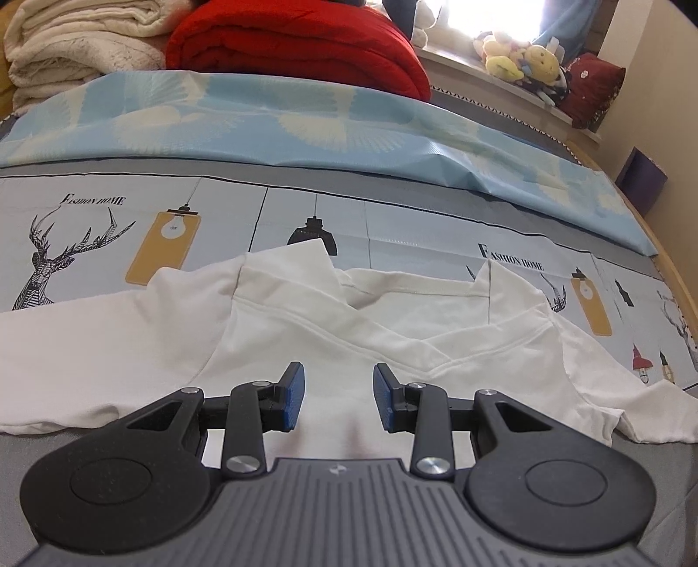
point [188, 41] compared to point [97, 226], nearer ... Point [97, 226]
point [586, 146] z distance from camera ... 1042 mm
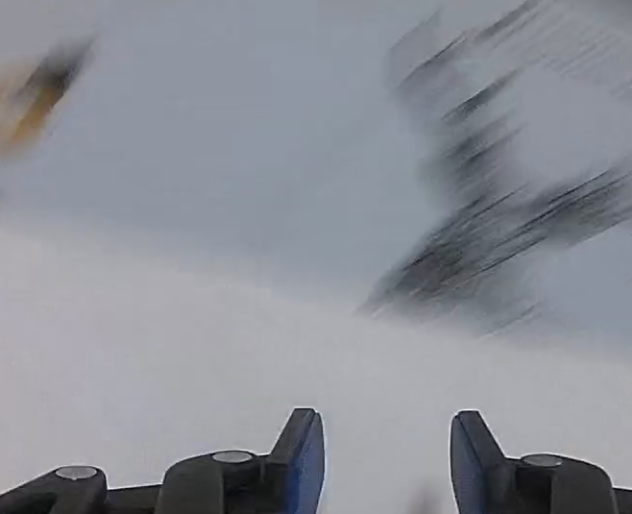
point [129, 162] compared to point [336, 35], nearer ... Point [129, 162]
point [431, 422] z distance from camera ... 249 mm
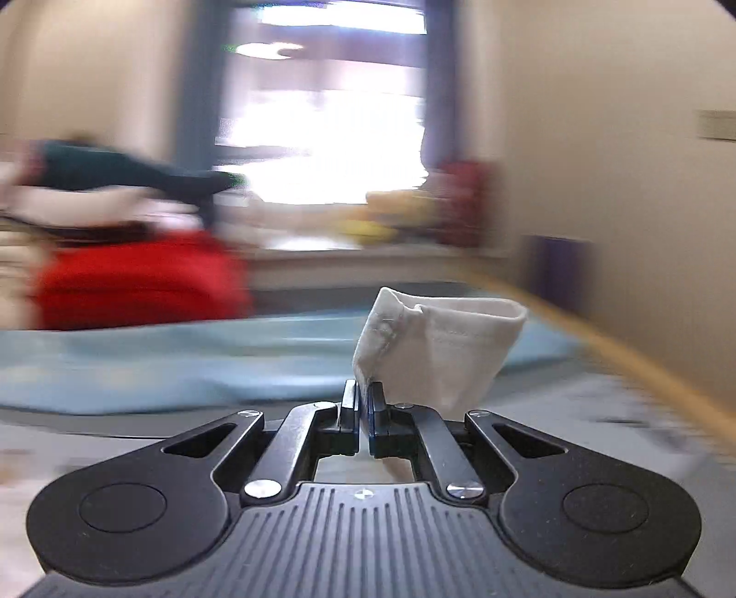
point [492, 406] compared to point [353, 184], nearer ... Point [492, 406]
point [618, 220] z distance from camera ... 892 mm
